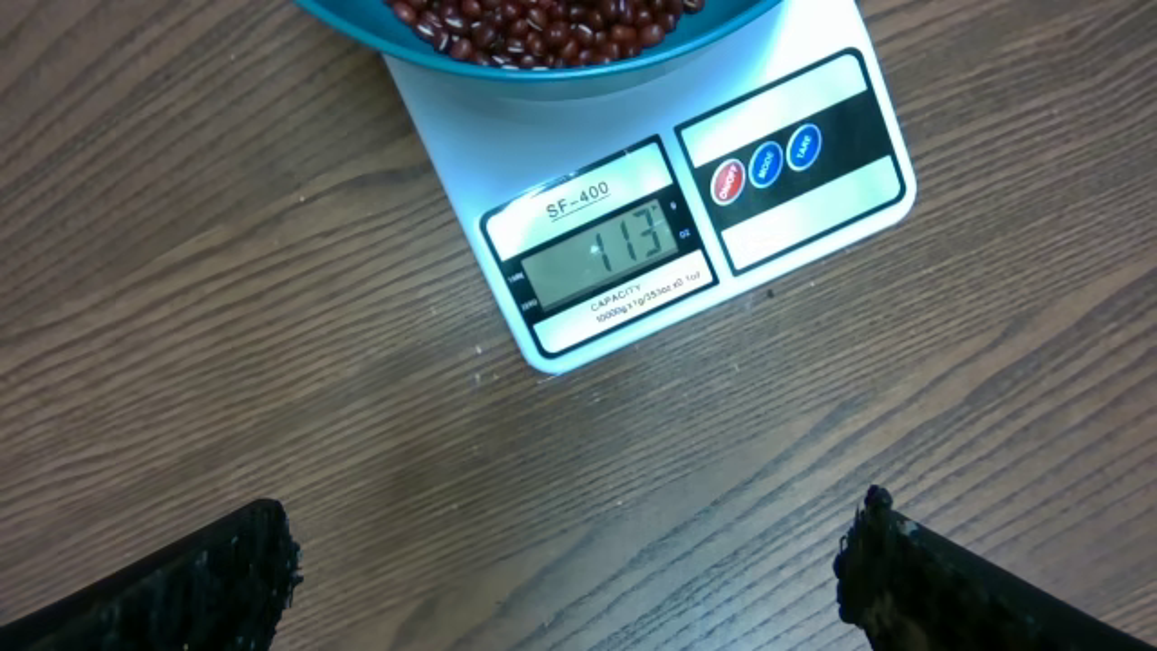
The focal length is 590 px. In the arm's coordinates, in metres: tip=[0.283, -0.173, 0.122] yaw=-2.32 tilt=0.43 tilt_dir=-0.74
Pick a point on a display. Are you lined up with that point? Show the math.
Display: at (628, 243)
Going straight down, the gripper lands at: (578, 406)
Error right in the image: about 0.017 m
Error up in the image: about 0.061 m
Image right, in the arm's axes = (cos(yaw), sin(yaw)) = (cos(-2.32), sin(-2.32)) = (-0.681, -0.732)
Image up, in the arm's axes = (-sin(yaw), cos(yaw)) = (0.732, -0.681)
Move = error right * image right + error up * image up = 0.017 * (-0.681, -0.732) + 0.061 * (0.732, -0.681) = (0.033, -0.054) m
Target = tip + move = (0.283, -0.173) + (0.033, -0.054) = (0.316, -0.227) m
Distance to move = sqrt(0.033^2 + (-0.054)^2) = 0.063 m
Lined up (within 0.02 m)? 0.063 >= 0.02, so no
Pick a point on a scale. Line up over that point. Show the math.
Scale: at (648, 196)
Going straight down, the gripper lands at: (578, 406)
Error right in the image: about 0.023 m
Error up in the image: about 0.077 m
Image right, in the arm's axes = (cos(yaw), sin(yaw)) = (cos(-2.32), sin(-2.32)) = (-0.681, -0.732)
Image up, in the arm's axes = (-sin(yaw), cos(yaw)) = (0.732, -0.681)
Move = error right * image right + error up * image up = 0.023 * (-0.681, -0.732) + 0.077 * (0.732, -0.681) = (0.041, -0.069) m
Target = tip + move = (0.283, -0.173) + (0.041, -0.069) = (0.324, -0.242) m
Distance to move = sqrt(0.041^2 + (-0.069)^2) = 0.080 m
Lined up before the move (within 0.02 m)? 0.080 >= 0.02, so no
